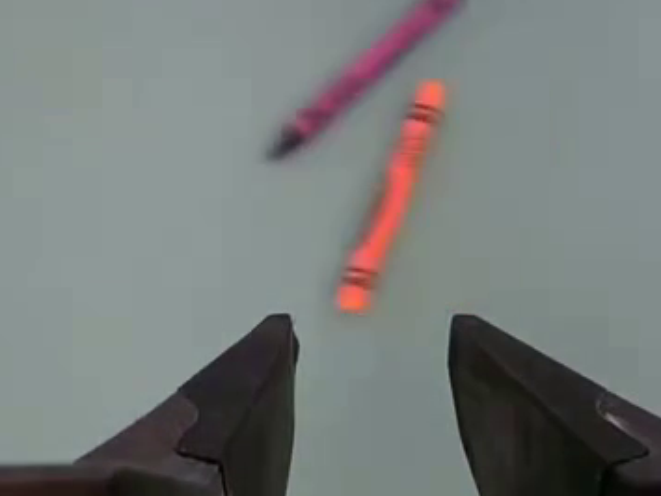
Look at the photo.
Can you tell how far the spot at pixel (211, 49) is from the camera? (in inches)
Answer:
9.2
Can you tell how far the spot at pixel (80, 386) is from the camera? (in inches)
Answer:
7.9
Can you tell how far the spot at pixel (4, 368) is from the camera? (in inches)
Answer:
7.9
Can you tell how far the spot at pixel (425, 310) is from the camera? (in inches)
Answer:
8.3
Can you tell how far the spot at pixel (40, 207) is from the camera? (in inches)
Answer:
8.5
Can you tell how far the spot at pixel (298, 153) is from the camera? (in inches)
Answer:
8.8
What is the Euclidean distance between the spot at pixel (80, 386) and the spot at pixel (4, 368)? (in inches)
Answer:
1.1
